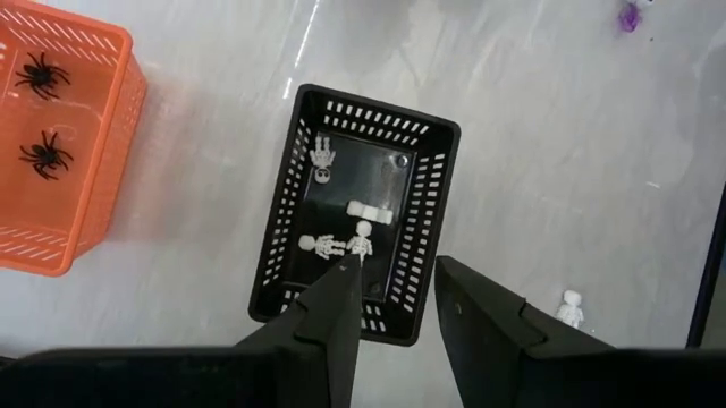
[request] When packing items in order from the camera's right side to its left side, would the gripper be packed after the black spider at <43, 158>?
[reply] no
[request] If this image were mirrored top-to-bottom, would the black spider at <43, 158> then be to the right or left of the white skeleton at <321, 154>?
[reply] left
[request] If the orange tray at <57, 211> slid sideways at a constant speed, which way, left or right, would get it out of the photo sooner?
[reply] left
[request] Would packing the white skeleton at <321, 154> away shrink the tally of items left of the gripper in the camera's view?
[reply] yes
